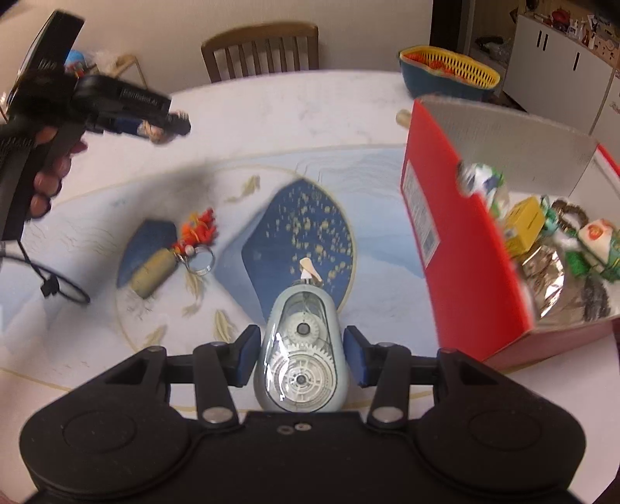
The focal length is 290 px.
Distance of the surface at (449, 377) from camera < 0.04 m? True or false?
false
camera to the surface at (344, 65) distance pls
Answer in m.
1.05
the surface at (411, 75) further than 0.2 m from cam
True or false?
true
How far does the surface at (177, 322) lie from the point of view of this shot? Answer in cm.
24
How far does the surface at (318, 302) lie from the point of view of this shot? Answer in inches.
6
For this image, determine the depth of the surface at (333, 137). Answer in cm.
36
